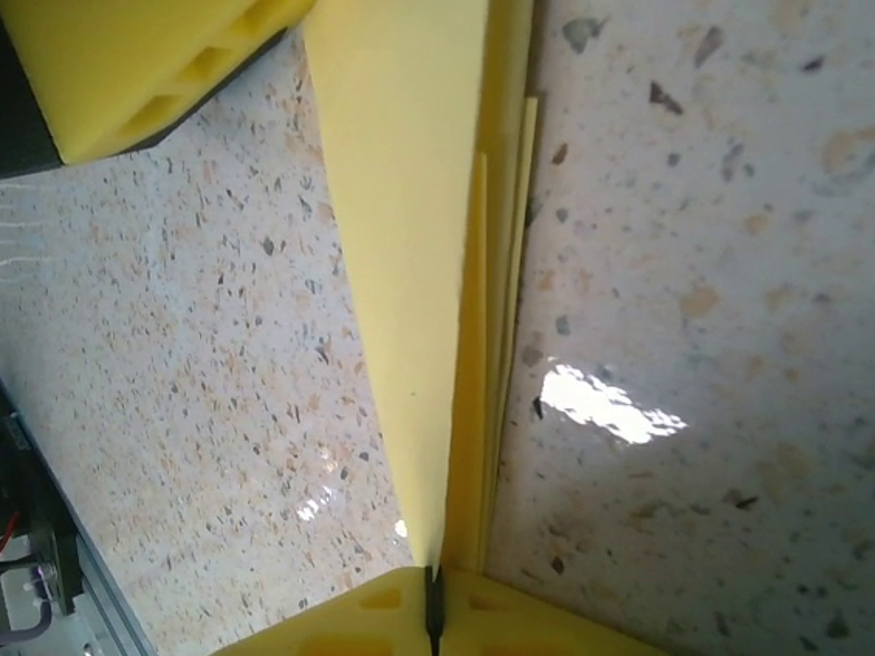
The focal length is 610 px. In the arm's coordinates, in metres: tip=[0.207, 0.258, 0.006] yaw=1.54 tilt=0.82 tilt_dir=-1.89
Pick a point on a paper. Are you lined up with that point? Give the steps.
Paper: pixel (403, 231)
Spot straight below the gripper: (450, 594)
Error right in the picture ≈ -0.004 m
Error up in the picture ≈ 0.055 m
Picture right, in the arm's axes = (cos(yaw), sin(yaw)) = (cos(1.54), sin(1.54)) = (0.031, 1.000)
Picture up, in the arm's axes = (-sin(yaw), cos(yaw)) = (-1.000, 0.031)
Move = error right × picture right + error up × picture up = -0.004 × (0.031, 1.000) + 0.055 × (-1.000, 0.031) = (-0.055, -0.002) m
New position = tip + move = (0.207, 0.258) + (-0.055, -0.002) = (0.152, 0.256) m
Distance to move = √((-0.055)² + (-0.002)²) = 0.055 m
Lined up (within 0.02 m)? 0.055 ≥ 0.02, so no
